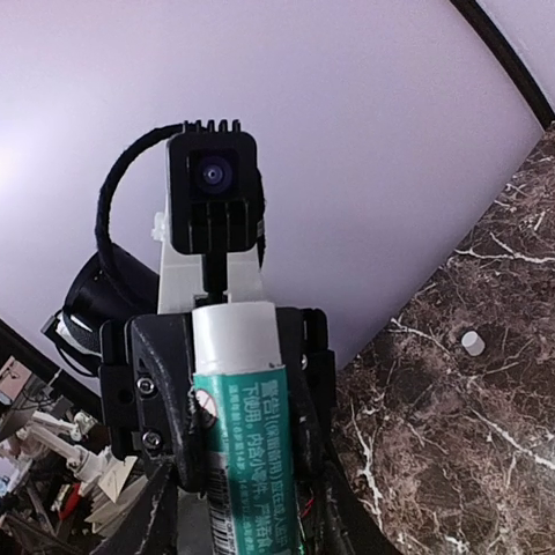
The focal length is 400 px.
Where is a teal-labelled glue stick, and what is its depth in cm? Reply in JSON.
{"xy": [241, 372], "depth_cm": 8.6}
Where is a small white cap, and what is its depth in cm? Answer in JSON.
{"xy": [475, 346], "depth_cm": 42.8}
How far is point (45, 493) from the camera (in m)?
2.837
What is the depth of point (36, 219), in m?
0.585
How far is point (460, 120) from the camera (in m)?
0.597
